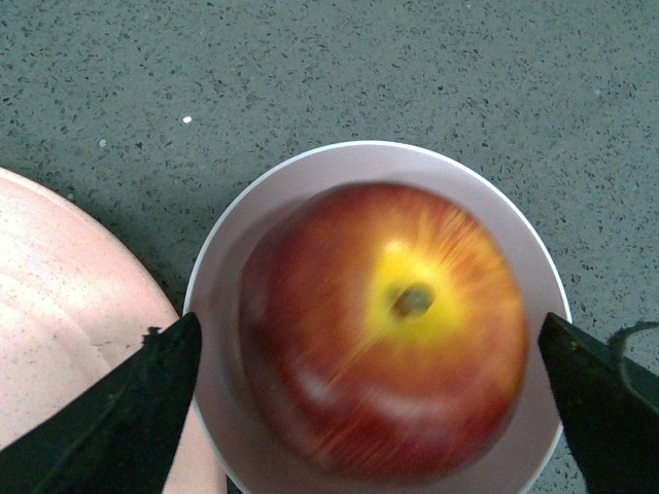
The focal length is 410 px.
[request] Would the bowl located at x=273, y=475 be close enough for the gripper fingertips to reach if they can move at most 20 mm in a straight line? True or false?
[reply] False
[request] Is the plate located at x=80, y=301 or the apple located closer to the gripper's fingertips?
[reply] apple
